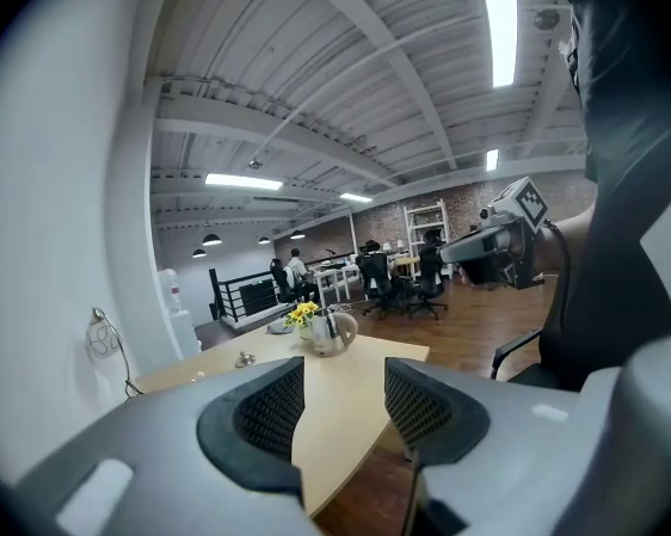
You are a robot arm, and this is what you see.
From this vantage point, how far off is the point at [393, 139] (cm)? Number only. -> 271.0
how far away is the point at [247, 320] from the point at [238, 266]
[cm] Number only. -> 248.2
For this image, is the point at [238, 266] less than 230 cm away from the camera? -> No.
